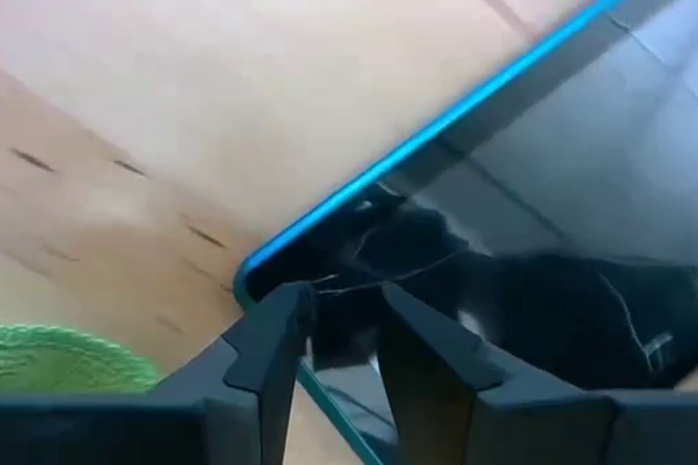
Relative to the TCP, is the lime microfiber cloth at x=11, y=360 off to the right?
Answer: No.
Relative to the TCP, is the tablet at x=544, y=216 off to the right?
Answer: Yes.
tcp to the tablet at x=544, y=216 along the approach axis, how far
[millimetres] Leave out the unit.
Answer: 10
